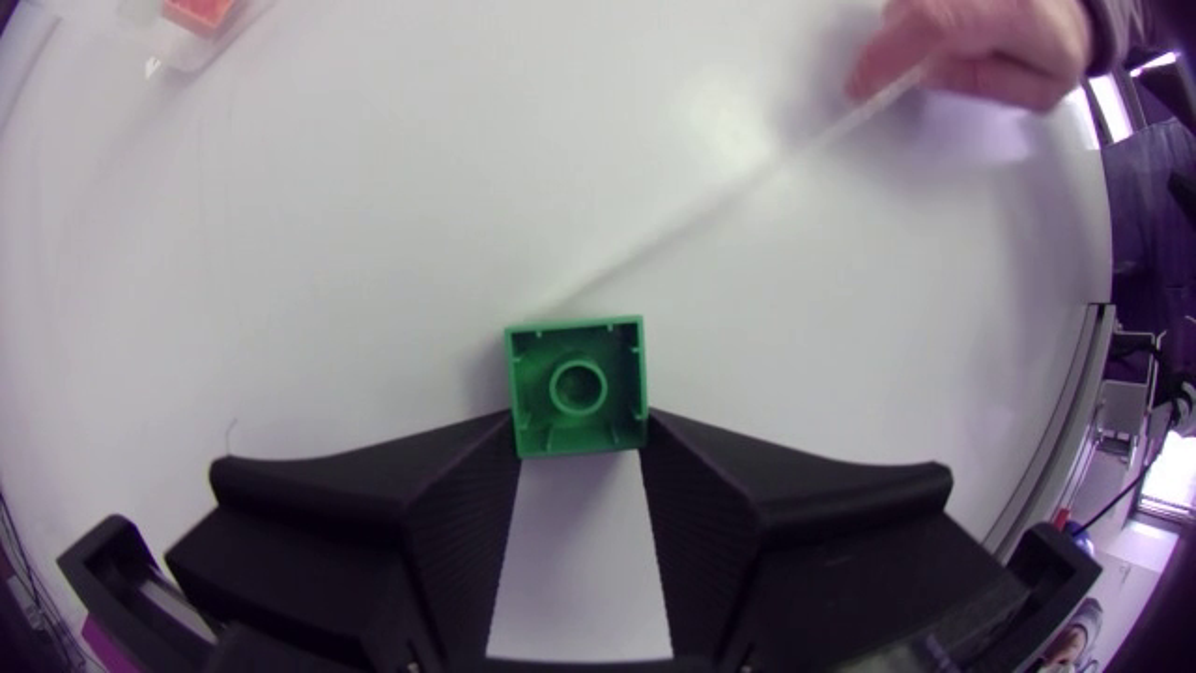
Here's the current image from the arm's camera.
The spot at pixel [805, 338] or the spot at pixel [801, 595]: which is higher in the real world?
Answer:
The one that's higher is the spot at pixel [801, 595].
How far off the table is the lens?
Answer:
The lens's height over the table is 11.8 cm.
